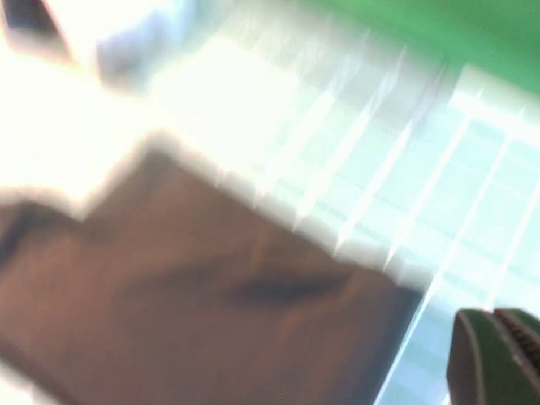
[request] Looking at this photo, what's the depth of the shirt at [171, 294] (millimetres)?
[reply] 449 mm.
[request] Looking at this photo, what's the depth of the spot at pixel [514, 55] (millimetres)?
[reply] 561 mm.
[request] Looking at this photo, what's the depth of the spot at pixel [319, 201] (millimetres)?
[reply] 499 mm.
[request] Looking at this photo, what's the depth of the spot at pixel [173, 26] (millimetres)?
[reply] 621 mm.
